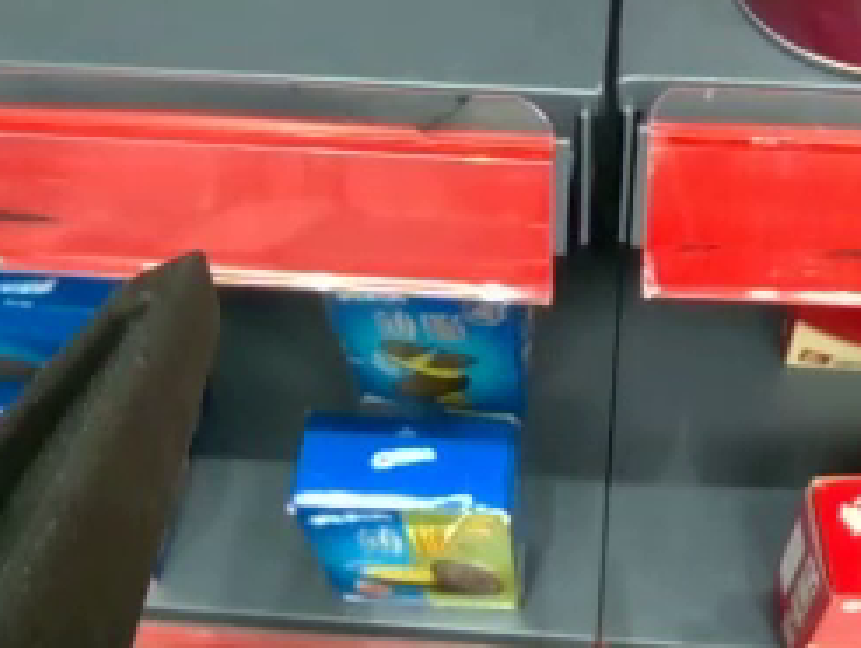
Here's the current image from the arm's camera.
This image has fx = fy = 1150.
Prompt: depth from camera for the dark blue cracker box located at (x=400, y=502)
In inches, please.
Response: 19

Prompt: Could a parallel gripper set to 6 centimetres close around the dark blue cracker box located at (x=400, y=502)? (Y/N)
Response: N.

